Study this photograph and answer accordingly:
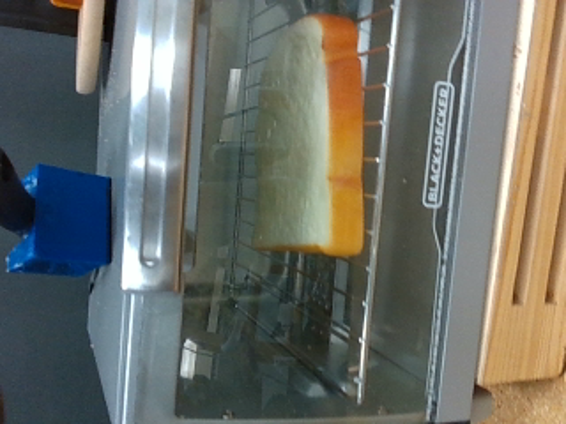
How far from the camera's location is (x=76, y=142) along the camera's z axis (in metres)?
0.559

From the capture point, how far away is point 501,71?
0.277 meters

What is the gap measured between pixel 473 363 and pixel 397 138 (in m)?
0.126

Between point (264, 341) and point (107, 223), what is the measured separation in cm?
13.8

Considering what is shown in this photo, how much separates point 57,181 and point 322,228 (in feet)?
0.467

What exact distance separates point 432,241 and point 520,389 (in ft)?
0.443

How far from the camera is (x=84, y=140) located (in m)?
0.561

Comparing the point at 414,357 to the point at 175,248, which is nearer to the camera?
the point at 175,248

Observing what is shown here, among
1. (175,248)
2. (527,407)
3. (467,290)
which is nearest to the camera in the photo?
(175,248)

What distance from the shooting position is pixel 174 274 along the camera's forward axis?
0.199 meters

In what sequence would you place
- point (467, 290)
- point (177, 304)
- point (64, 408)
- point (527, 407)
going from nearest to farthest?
point (177, 304), point (467, 290), point (527, 407), point (64, 408)

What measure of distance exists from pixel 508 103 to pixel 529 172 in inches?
1.55

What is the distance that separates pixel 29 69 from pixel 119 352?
0.378m

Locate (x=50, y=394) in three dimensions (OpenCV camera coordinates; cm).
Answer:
(-29.4, 22.3, 66.2)

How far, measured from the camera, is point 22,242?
11.10 inches

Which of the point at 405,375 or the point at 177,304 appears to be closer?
the point at 177,304

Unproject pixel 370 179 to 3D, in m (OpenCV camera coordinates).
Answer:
(0.040, -0.016, 0.273)

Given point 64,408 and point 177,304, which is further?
point 64,408

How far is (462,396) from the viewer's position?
289mm

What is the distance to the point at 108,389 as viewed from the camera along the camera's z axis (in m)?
0.291

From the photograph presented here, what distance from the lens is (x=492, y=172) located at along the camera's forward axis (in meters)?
0.281

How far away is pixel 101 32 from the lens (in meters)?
0.319

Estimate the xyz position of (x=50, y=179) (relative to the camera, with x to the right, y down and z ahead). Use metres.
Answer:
(-0.127, -0.017, 0.285)
